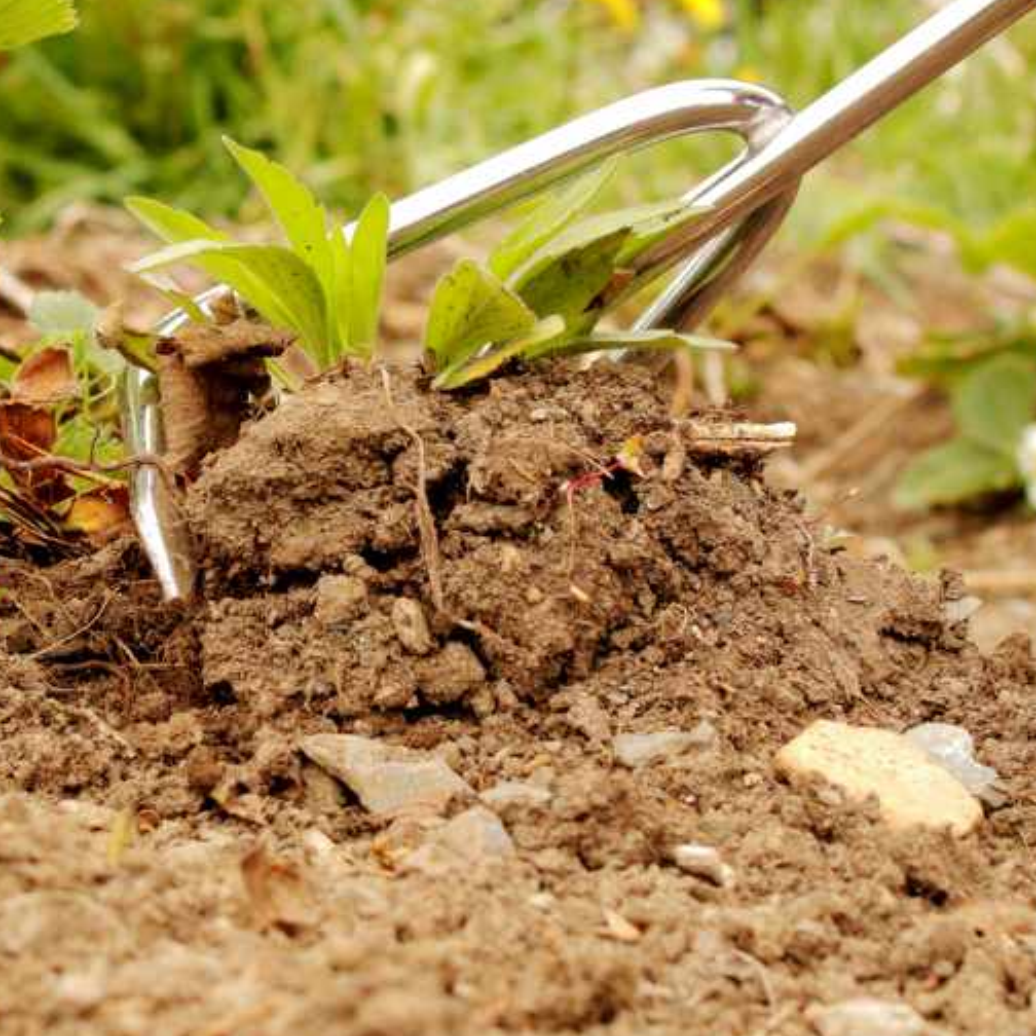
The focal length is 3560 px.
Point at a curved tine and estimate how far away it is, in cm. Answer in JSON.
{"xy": [467, 210], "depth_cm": 54.1}
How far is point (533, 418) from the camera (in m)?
0.52
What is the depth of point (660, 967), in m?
0.44
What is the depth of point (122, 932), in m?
0.43
